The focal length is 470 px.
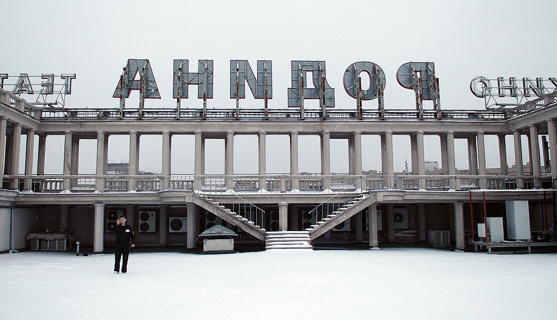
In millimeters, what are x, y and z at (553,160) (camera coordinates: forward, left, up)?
(28650, -16708, 6)

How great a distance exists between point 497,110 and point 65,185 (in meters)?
31.5

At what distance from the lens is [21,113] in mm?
29108

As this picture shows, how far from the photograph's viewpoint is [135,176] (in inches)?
1124

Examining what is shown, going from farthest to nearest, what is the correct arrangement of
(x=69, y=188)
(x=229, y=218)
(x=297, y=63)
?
(x=297, y=63) > (x=69, y=188) > (x=229, y=218)

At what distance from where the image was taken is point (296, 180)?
30423 mm

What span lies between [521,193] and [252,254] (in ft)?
57.6

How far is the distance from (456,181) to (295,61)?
14.8 m

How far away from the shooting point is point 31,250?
28899 mm

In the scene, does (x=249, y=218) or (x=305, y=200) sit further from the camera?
(x=249, y=218)

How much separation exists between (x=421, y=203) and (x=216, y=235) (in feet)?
55.1

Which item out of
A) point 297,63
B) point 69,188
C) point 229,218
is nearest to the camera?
point 229,218

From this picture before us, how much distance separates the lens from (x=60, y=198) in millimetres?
27713

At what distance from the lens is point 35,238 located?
29.2 meters

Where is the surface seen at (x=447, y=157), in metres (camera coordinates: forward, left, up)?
(34.87, -12.56, 0.20)

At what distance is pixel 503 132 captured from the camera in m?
34.5

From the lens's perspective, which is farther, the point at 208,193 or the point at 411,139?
the point at 411,139

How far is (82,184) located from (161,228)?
6316mm

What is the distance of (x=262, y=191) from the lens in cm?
2922

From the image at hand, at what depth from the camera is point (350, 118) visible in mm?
33943

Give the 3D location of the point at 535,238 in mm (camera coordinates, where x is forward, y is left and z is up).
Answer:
(28320, -15387, -4676)

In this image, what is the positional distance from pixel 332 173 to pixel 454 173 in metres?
9.08

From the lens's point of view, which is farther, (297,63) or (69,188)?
(297,63)
